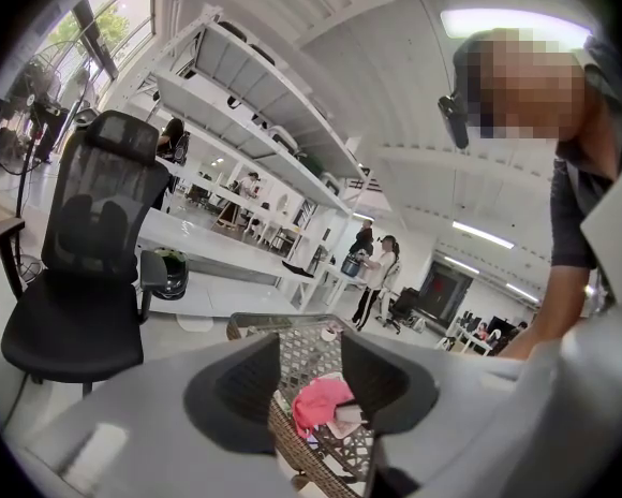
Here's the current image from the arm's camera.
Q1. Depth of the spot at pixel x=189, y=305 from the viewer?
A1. 96.7 cm.

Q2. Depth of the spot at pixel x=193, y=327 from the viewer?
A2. 99.7 cm.

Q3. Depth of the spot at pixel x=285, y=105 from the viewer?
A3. 102.3 cm.

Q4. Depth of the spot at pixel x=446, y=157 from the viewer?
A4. 157.8 cm.

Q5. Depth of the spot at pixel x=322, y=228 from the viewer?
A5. 209.2 cm.

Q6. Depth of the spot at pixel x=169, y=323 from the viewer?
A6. 89.2 cm.

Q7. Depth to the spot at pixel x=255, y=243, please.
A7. 401.2 cm.

